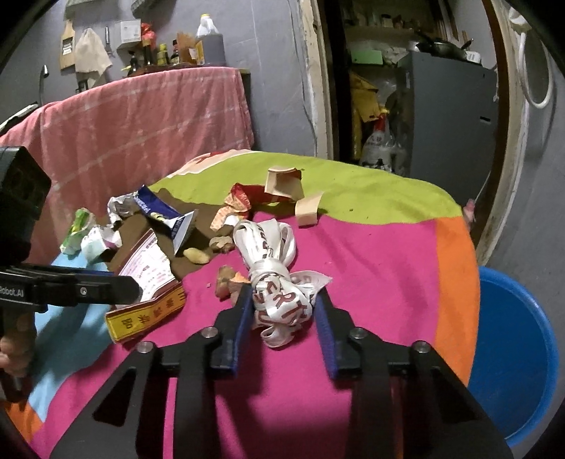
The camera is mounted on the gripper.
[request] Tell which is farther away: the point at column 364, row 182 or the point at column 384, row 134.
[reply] The point at column 384, row 134
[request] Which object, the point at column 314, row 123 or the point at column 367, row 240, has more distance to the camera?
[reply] The point at column 314, row 123
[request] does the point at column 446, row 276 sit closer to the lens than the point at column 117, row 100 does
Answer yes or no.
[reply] Yes
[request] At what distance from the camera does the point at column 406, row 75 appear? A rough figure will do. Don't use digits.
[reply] Seventy centimetres
